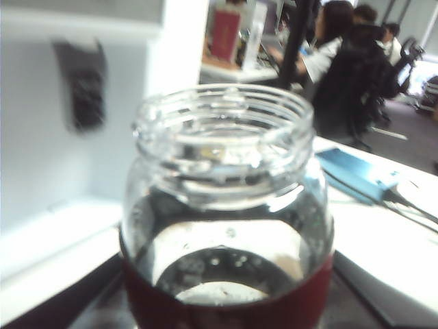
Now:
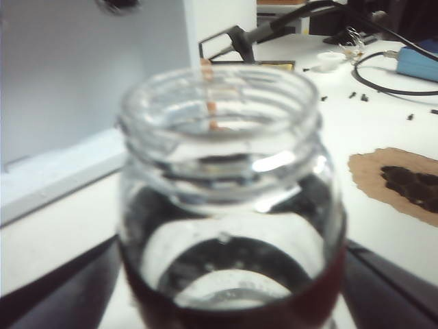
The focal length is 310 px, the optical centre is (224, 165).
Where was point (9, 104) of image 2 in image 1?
out of view
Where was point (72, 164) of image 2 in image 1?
[11, 259]
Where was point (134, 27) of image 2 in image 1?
[95, 140]
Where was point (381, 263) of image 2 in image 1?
on the gripper
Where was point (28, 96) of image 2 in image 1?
out of view
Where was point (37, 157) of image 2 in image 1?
out of view
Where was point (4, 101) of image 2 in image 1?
out of view
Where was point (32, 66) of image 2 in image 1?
out of view
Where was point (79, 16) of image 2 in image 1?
[48, 136]
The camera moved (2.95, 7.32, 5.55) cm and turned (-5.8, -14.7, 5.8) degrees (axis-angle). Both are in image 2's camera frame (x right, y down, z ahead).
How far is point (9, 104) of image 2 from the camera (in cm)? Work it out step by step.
In image 1: out of view, so can't triangulate
Depth by eye ≈ 24.1 cm
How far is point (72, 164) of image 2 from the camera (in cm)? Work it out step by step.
In image 1: (11, 259)
Lens distortion: small
Corrected for the turn = (11, 259) rotated by (5.8, 14.7, -5.8) degrees = (123, 231)
Disparity in y = 231 - 164 = 67 px
Pixels from centre = 231 - 165 = 66 px
Depth = (focal length × move down - pixels from centre × move ahead) / disparity = (310 × 7.32 - 66 × 5.55) / 67 = (2269.2 - 366.3) / 67 = 1902.9 / 67 = 28.4 cm
